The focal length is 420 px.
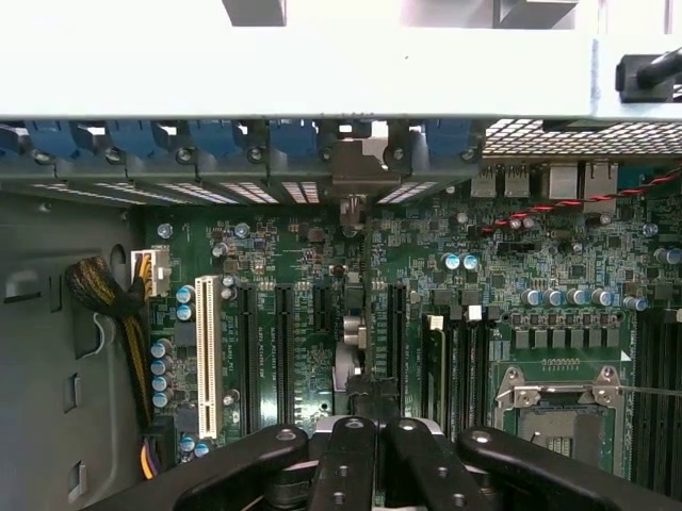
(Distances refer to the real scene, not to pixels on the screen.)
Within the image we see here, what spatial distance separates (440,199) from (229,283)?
0.123 m

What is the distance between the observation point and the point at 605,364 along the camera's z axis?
9.40 inches

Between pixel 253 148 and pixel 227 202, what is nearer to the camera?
pixel 253 148

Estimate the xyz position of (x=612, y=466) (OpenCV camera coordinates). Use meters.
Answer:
(0.159, 0.121, 0.242)

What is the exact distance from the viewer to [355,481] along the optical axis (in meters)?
0.079

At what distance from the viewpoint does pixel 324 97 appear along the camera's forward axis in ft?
0.261

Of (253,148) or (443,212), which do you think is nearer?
(253,148)

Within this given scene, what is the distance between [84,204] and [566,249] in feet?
0.803

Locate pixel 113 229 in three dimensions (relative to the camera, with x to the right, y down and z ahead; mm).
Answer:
(-111, -15, 205)

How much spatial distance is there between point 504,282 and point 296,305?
0.117m

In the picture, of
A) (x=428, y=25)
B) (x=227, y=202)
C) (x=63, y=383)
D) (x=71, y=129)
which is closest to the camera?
(x=71, y=129)

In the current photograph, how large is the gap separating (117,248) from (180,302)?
42 millimetres

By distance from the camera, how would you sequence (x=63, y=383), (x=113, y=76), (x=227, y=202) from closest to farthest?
(x=113, y=76)
(x=63, y=383)
(x=227, y=202)

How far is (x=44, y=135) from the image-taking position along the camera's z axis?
0.105 m

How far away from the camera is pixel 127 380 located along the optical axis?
21.9cm

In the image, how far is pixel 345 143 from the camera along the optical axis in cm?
12.0

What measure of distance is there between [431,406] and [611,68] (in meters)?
0.192

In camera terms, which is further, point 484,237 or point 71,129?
point 484,237

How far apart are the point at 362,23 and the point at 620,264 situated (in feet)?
0.664

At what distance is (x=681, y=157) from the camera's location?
199 mm

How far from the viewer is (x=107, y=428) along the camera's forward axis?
19.9 cm

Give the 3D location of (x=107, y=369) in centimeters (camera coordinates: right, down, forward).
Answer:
(-11.2, 5.2, 19.9)

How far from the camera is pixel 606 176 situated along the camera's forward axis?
8.03 inches
